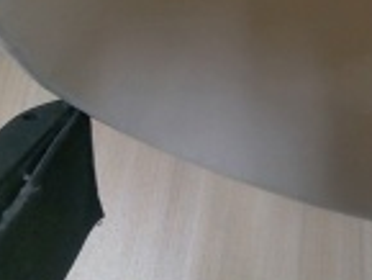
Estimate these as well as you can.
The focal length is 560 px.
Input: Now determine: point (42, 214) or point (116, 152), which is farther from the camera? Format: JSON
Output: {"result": "point (116, 152)"}
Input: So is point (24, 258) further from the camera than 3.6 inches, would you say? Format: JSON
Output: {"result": false}
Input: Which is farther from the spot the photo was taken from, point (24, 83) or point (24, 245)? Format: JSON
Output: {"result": "point (24, 83)"}
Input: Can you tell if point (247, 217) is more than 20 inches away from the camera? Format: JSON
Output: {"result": false}
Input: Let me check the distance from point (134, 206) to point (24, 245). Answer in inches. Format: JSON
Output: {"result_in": 4.9}
